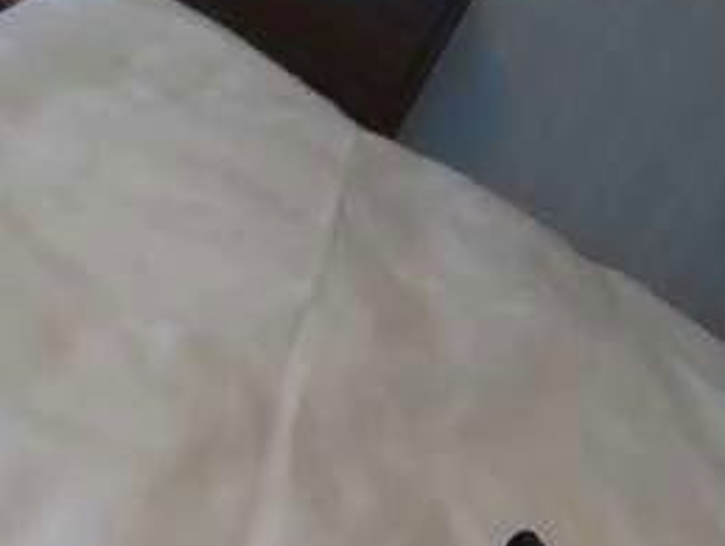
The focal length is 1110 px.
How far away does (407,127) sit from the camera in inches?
133.99

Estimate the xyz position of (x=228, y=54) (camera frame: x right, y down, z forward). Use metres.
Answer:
(-0.142, -0.234, 1.243)

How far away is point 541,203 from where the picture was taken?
3478mm

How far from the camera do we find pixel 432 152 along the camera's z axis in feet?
11.254

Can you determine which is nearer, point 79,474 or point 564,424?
point 79,474

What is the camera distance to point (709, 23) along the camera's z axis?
10.896 feet

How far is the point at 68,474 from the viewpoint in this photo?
381 mm

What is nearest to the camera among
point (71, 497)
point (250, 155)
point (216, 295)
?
point (71, 497)

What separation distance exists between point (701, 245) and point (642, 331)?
2535 millimetres

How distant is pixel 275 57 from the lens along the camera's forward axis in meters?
2.851

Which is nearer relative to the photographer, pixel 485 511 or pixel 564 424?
pixel 485 511

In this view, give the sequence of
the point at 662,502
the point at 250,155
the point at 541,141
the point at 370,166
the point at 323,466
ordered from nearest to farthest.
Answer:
the point at 323,466 < the point at 662,502 < the point at 250,155 < the point at 370,166 < the point at 541,141

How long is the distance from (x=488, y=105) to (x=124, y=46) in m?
2.422

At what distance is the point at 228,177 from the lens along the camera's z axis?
0.814 meters

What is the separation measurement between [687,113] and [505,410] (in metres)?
2.924

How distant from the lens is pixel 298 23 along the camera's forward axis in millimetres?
2829

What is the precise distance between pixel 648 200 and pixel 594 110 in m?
0.337

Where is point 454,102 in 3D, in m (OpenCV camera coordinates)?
(0.285, -0.508, 3.386)

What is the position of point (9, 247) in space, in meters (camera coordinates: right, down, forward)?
(-0.166, -0.011, 0.543)

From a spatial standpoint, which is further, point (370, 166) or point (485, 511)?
point (370, 166)

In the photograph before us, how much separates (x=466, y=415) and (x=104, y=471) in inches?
11.42

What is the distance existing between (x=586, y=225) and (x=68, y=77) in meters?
2.785

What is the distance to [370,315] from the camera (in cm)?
69.4
